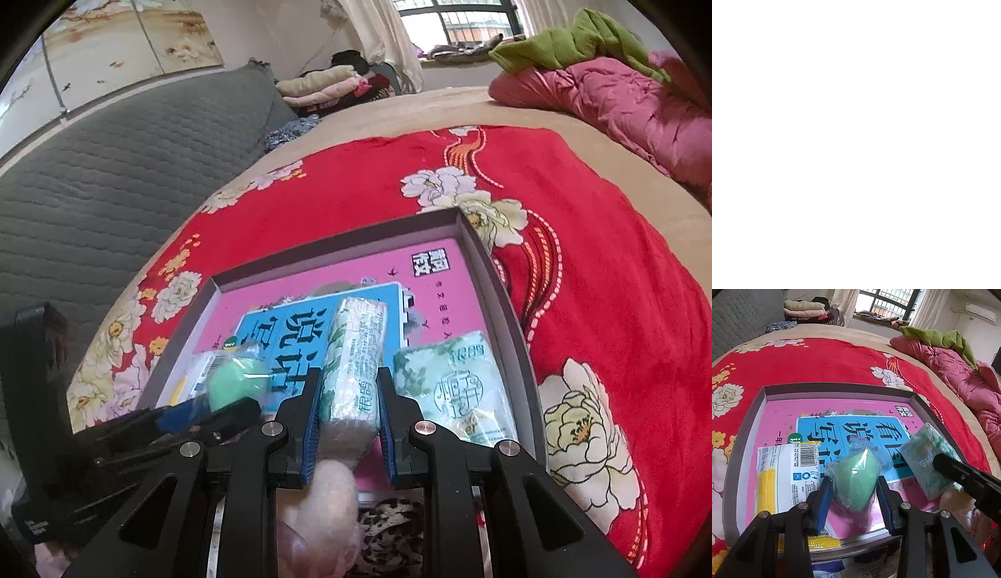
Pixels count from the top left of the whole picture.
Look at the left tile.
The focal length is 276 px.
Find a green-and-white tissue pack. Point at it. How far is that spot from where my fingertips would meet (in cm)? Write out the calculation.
Where the fingertips would meet: pixel (353, 380), depth ≈ 12.9 cm
Green-and-white tissue pack: pixel (356, 356), depth ≈ 11.0 cm
Ahead = object depth - fingertip depth = 11.0 - 12.9 = -1.9 cm
Right of the fingertips ≈ 0.1 cm
Down from the fingertips ≈ -1.6 cm
Total distance = √(ahead² + right² + down²) = √((-1.9)² + 0.1² + (-1.6)²) = 2.5 cm
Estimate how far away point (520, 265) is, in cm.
19.1
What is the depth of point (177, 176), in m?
0.703
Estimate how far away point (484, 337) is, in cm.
13.2
